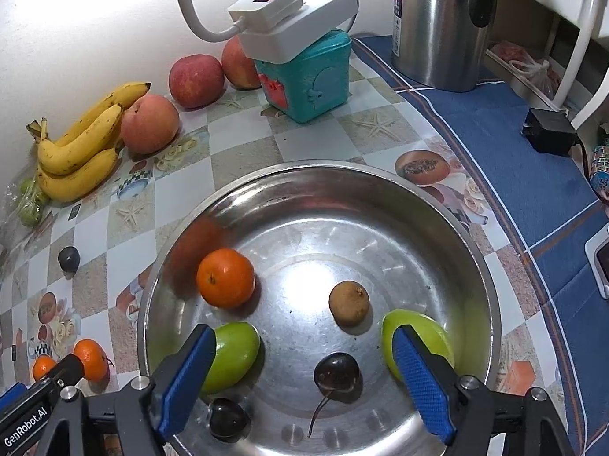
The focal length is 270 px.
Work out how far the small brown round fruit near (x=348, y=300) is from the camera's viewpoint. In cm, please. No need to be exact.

16

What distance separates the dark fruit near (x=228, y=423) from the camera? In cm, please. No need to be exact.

14

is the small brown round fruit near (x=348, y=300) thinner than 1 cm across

no

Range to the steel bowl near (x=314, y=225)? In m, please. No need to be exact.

0.20

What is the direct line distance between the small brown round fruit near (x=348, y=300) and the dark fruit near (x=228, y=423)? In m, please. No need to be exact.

0.11

